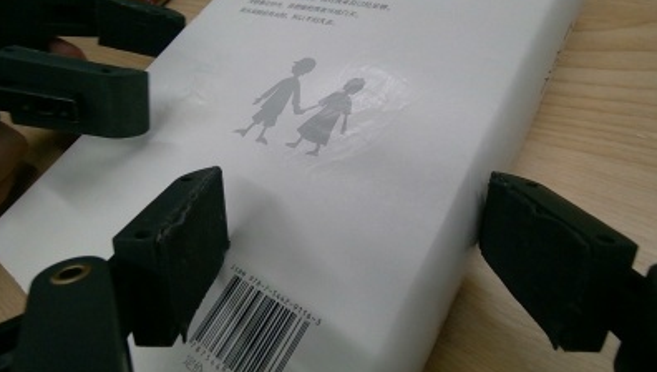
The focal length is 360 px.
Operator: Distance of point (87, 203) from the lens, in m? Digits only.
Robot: 0.115
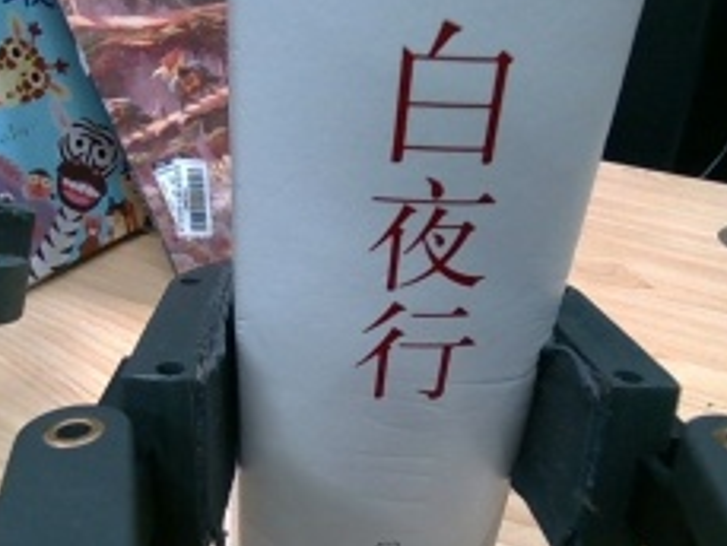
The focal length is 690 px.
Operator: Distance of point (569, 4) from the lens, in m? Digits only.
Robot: 0.064
